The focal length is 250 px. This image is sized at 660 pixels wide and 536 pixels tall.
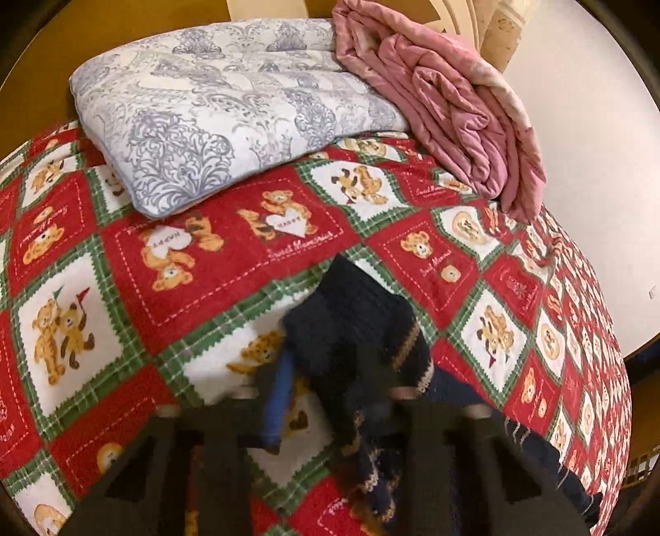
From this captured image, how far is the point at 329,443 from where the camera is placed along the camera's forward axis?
0.099m

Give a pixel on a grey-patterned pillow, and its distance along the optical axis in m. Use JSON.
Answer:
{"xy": [214, 110], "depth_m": 0.129}

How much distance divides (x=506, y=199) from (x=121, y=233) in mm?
510

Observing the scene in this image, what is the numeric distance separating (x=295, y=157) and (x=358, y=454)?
21.1 centimetres

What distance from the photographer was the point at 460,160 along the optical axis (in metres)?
0.317

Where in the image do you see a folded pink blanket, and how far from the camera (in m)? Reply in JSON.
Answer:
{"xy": [449, 106], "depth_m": 0.275}

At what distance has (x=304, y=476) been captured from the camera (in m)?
0.088

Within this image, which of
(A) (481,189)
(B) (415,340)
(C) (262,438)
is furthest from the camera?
(A) (481,189)

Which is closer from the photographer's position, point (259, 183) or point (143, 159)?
point (143, 159)

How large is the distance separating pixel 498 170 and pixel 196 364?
1.468 feet

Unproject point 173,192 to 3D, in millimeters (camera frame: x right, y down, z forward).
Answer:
(-82, -48, 114)

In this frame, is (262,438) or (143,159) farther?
(143,159)

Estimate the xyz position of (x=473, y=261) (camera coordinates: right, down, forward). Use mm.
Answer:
(151, -19, 218)

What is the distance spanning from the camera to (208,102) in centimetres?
12.9

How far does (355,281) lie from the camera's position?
0.141 meters

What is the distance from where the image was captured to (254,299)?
12.9 cm

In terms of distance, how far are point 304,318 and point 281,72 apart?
302 mm

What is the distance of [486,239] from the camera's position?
0.248 metres

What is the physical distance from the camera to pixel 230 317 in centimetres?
11.9
